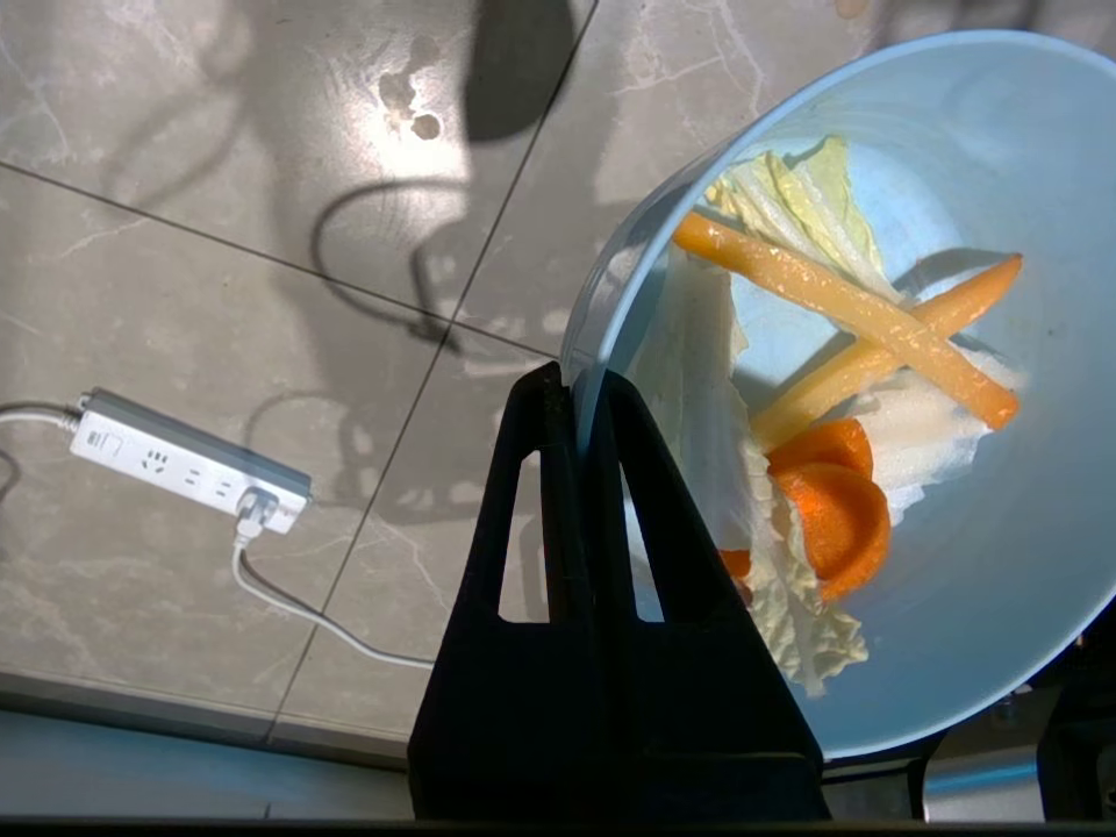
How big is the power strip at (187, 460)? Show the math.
Actual size ≈ 20.9 cm
Edges: (80, 419), (305, 505)
Size in pixels = √((305 − 80)² + (505 − 419)²) = 241 px
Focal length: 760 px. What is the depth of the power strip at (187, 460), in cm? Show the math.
Depth = focal length × actual size ÷ size in pixels = 760 × 20.9 ÷ 241 = 65.9 cm
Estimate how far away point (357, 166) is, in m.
0.581
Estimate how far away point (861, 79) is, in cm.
11.6
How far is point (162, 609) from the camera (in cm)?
84.3
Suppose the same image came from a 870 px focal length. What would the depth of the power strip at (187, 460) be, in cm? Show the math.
Depth = focal length × actual size ÷ size in pixels = 870 × 20.9 ÷ 241 = 75.4 cm
